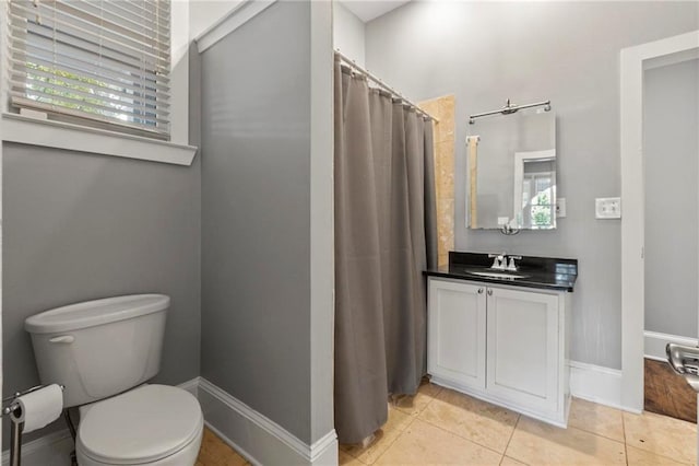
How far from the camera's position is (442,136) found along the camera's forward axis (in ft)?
8.68

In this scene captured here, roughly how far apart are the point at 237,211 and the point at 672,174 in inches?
123

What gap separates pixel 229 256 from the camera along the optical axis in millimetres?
1830

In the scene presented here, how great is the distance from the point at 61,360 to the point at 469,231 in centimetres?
234

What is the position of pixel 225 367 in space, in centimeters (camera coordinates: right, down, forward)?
(-64, 69, 186)

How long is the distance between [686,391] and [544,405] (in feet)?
3.54

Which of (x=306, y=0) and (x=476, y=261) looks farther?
(x=476, y=261)

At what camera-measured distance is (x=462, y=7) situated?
2576mm

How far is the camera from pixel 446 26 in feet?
8.74

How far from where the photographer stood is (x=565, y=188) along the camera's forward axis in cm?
222

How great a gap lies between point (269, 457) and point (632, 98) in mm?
2604

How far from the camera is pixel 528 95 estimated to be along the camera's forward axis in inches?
91.8

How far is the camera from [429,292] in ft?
7.50

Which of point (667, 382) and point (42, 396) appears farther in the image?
point (667, 382)

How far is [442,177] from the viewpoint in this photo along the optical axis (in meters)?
2.66

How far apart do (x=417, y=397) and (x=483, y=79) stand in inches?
83.8

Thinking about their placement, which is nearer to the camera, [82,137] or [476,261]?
[82,137]

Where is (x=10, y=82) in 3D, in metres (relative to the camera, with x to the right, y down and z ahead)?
(-1.38, -0.61, 1.47)

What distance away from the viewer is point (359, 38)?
317 cm

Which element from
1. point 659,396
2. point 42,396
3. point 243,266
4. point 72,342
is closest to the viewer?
point 42,396

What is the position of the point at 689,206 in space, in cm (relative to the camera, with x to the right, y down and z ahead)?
(249, -20, 264)

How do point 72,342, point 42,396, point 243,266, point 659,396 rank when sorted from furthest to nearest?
point 659,396
point 243,266
point 72,342
point 42,396

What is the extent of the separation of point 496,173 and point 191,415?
2203 millimetres
